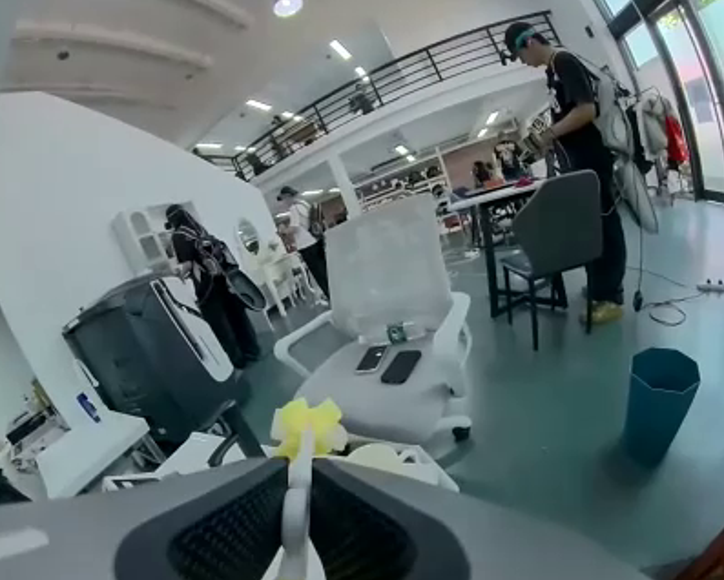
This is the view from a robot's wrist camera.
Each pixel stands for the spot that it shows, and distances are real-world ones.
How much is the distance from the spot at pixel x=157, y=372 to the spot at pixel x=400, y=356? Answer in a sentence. The vector from the spot at pixel x=157, y=372 to the spot at pixel x=400, y=356 has a length of 1.204 meters.
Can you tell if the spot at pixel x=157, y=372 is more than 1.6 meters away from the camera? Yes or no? No.
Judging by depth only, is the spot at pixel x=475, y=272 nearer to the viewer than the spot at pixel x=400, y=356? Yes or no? No.
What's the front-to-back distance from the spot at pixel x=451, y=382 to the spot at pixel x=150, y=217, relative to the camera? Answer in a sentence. Relative to the spot at pixel x=451, y=382, the spot at pixel x=150, y=217 is further back by 1.659 meters.
